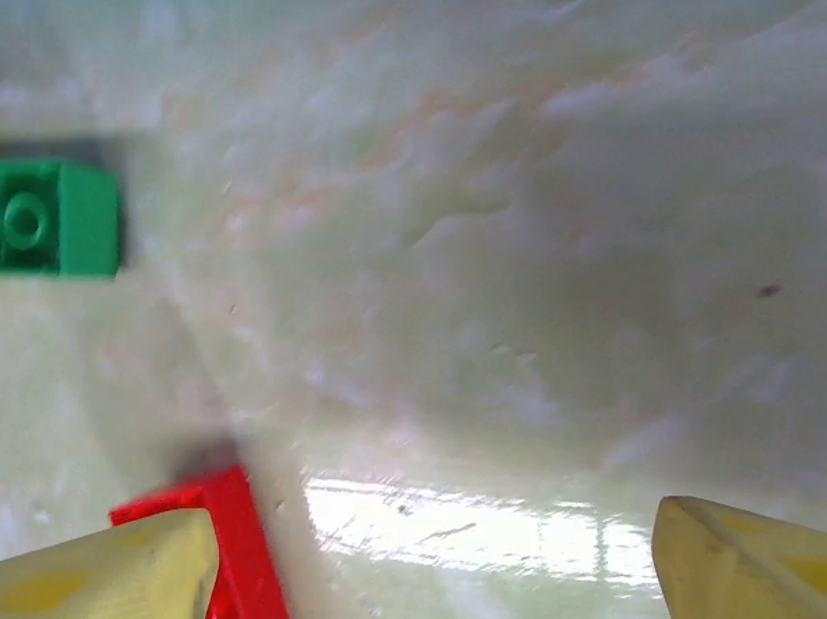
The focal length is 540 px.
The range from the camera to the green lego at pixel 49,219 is 6 inches.
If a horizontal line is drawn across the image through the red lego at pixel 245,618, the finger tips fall above it.
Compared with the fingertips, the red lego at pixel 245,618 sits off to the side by 2 inches to the left.
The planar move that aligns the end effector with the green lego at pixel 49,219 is 4 inches to the left and 1 inch up.
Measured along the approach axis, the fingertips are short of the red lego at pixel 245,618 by 1 inch.
